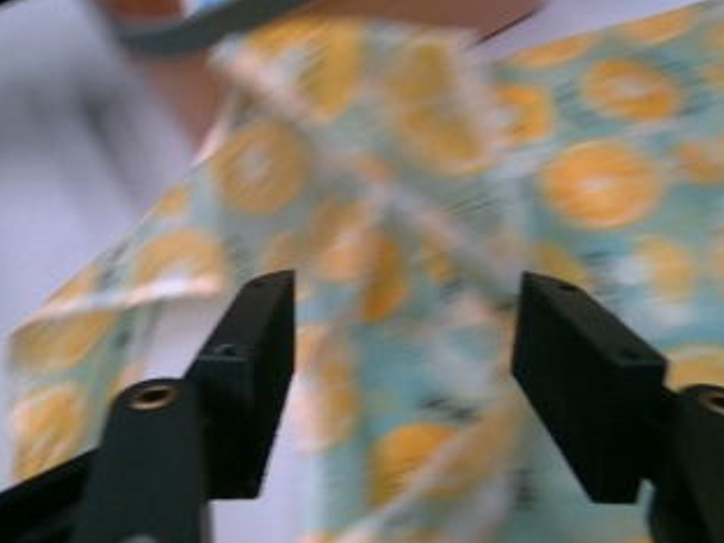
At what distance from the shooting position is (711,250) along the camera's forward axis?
8.10 inches

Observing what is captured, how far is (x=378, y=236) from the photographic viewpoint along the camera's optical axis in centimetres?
23.3

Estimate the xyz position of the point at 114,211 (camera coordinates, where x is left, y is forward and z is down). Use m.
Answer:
(0.137, 0.275, -0.033)

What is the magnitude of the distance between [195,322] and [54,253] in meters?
0.10

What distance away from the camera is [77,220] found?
0.905 feet

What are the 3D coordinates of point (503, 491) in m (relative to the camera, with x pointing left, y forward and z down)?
(-0.048, 0.169, 0.074)

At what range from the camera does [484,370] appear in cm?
19.2

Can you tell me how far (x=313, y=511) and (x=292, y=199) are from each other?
5.25 inches

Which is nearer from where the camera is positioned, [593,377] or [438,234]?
[593,377]

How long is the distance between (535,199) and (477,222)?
31mm

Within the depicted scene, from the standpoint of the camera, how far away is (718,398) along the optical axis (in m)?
0.07

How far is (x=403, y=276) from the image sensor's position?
220 mm

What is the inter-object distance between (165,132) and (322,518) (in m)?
0.24

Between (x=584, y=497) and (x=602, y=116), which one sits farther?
(x=602, y=116)

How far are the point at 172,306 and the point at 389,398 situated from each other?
0.11 meters

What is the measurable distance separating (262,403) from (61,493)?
2.8 centimetres

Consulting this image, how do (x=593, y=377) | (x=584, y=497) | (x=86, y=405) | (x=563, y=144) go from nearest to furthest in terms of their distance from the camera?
(x=593, y=377) < (x=584, y=497) < (x=86, y=405) < (x=563, y=144)

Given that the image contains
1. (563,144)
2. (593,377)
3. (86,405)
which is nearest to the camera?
(593,377)

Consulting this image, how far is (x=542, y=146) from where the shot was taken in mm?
245

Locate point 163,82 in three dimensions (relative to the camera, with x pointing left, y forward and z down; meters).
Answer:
(0.091, 0.227, -0.087)

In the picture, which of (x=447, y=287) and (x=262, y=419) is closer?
(x=262, y=419)

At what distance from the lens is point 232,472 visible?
0.240ft

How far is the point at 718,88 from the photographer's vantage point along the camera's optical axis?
253mm
